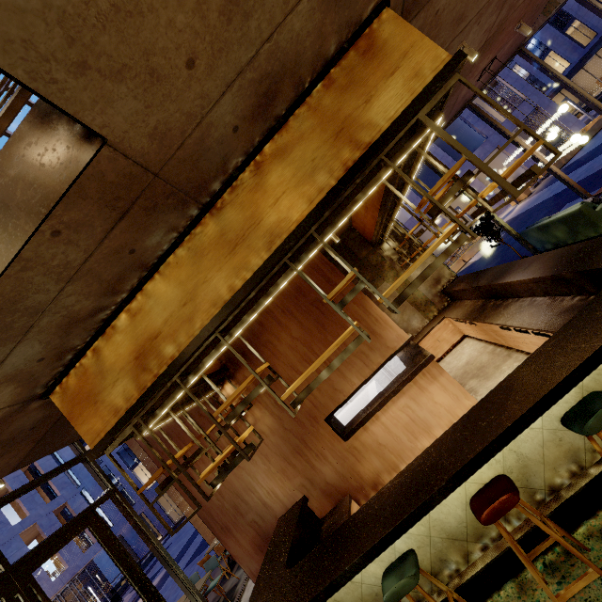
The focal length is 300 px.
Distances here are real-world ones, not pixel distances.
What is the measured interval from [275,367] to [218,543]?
597 cm

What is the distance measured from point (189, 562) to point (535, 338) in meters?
18.7

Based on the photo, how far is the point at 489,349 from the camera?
6.56m

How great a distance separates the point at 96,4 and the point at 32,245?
1.51 metres

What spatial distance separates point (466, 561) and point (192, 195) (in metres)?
4.42

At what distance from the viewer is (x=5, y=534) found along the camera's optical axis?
17.3m

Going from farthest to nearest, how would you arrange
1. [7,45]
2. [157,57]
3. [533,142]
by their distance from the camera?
[533,142]
[157,57]
[7,45]

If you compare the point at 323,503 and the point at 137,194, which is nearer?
the point at 137,194

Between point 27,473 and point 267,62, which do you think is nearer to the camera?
point 267,62

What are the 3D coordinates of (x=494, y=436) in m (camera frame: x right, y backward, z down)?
(1.56, -2.43, 1.10)

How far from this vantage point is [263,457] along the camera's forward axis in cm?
586

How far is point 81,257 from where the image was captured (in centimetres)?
249

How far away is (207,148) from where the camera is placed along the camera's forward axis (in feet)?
8.65

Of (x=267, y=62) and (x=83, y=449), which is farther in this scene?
(x=83, y=449)

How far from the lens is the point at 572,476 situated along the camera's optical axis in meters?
2.75

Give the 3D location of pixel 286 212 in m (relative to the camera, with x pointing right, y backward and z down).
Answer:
(-0.15, -3.10, -0.92)

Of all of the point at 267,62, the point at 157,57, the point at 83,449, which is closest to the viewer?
the point at 157,57

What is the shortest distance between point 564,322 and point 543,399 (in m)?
1.91

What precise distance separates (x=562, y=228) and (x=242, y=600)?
11.1m

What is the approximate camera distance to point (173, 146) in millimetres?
2357

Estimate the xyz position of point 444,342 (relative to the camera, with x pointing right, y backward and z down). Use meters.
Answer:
(3.94, -8.27, 1.15)

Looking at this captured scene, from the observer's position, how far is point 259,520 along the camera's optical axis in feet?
19.2

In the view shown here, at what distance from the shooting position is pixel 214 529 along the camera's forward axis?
237 inches
